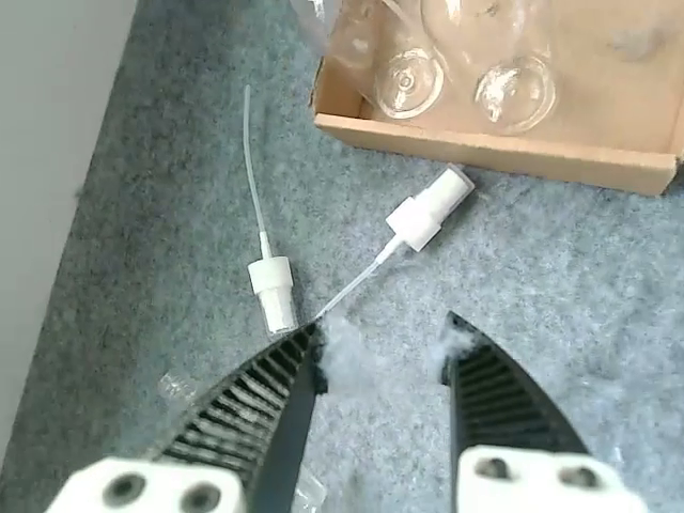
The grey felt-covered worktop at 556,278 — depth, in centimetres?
About 22.2 cm
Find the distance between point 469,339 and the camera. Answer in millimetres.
About 118 mm
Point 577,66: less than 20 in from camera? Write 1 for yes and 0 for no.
1
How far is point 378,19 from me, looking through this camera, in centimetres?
About 20.9 cm
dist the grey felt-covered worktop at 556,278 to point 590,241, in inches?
About 0.9 in
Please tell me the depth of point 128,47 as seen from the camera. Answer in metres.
About 0.373 m
